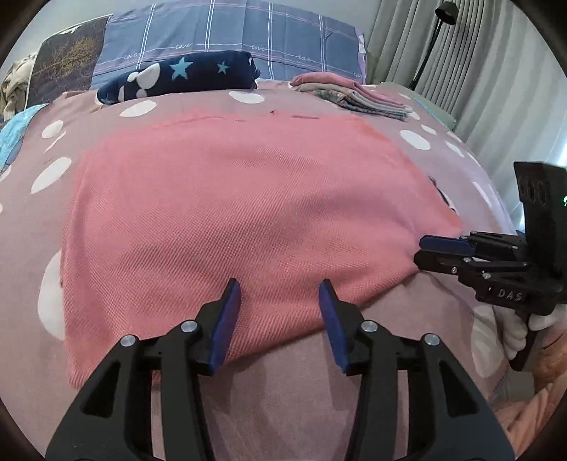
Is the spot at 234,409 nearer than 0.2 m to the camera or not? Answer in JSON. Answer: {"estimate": true}
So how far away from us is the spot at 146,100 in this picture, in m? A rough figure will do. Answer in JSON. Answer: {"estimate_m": 0.30}
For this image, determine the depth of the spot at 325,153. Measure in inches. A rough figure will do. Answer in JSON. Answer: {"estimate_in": 9}
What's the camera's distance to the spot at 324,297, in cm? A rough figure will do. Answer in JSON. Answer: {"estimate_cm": 11}
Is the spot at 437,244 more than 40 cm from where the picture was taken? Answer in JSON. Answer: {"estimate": false}
